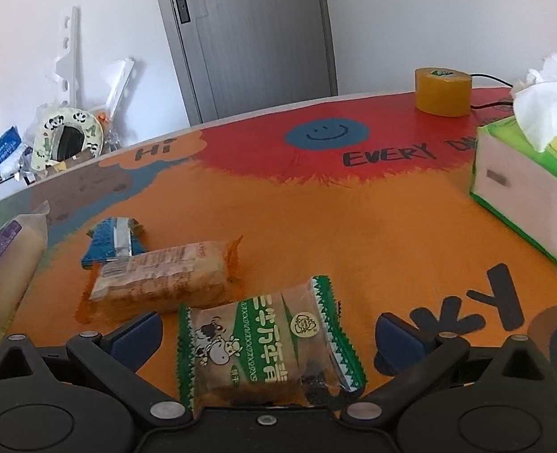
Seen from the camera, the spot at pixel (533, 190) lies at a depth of 6.6 inches.
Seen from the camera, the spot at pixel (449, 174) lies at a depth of 10.5 inches.
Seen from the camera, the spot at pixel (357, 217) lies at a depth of 9.3 inches.
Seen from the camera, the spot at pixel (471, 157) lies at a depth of 11.2 inches.
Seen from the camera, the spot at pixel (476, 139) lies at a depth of 8.0 inches.
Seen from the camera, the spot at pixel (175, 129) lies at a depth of 70.5 inches.
